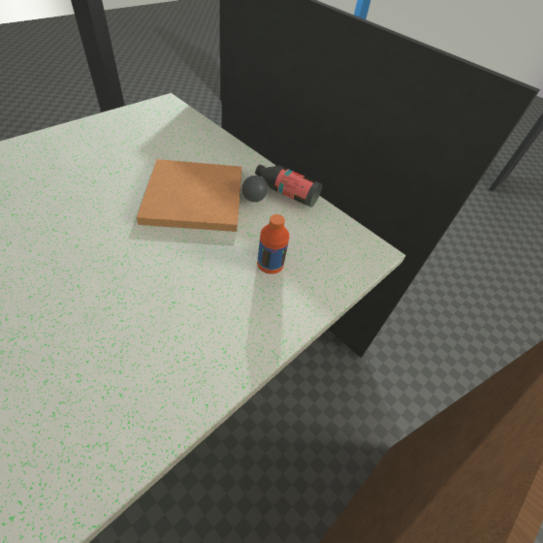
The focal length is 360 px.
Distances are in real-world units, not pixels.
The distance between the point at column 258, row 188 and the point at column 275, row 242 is 9 in.
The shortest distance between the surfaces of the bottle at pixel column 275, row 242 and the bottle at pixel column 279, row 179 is 7 in.
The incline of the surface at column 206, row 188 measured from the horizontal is 0 degrees.
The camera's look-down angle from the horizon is 50 degrees.
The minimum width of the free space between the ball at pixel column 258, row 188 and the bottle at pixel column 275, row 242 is 6 in.
